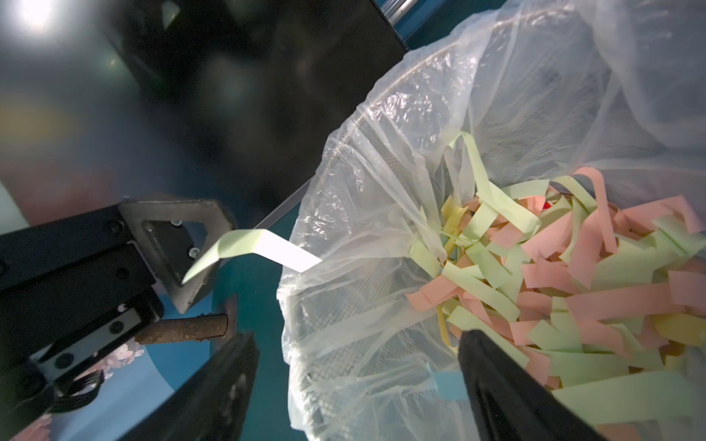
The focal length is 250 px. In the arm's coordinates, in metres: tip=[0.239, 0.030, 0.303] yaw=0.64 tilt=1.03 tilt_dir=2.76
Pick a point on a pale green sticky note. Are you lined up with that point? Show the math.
Pale green sticky note: at (459, 276)
Going straight down, the gripper lands at: (490, 326)
Error right in the picture ≈ -0.019 m
Error up in the picture ≈ 0.044 m
Picture right, in the arm's axes = (cos(yaw), sin(yaw)) = (cos(0.64), sin(0.64)) = (0.802, 0.597)
Picture up, in the arm's axes = (-sin(yaw), cos(yaw)) = (-0.597, 0.802)
Move = error right · picture right + error up · picture up = -0.019 · (0.802, 0.597) + 0.044 · (-0.597, 0.802) = (-0.042, 0.024) m
New position = tip + move = (0.239, 0.030) + (-0.042, 0.024) = (0.197, 0.054) m
Length of the move = √((-0.042)² + 0.024²) = 0.048 m
Lined up (within 0.02 m)? 0.048 ≥ 0.02, so no
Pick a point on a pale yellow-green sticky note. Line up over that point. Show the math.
Pale yellow-green sticky note: at (645, 395)
Going straight down, the gripper lands at: (490, 326)
Error right in the picture ≈ 0.087 m
Error up in the picture ≈ -0.029 m
Picture right, in the arm's axes = (cos(yaw), sin(yaw)) = (cos(0.64), sin(0.64)) = (0.802, 0.597)
Picture up, in the arm's axes = (-sin(yaw), cos(yaw)) = (-0.597, 0.802)
Move = error right · picture right + error up · picture up = 0.087 · (0.802, 0.597) + (-0.029) · (-0.597, 0.802) = (0.087, 0.029) m
New position = tip + move = (0.239, 0.030) + (0.087, 0.029) = (0.326, 0.059) m
Length of the move = √(0.087² + 0.029²) = 0.092 m
Already lined up (within 0.02 m)? 0.092 ≥ 0.02, so no
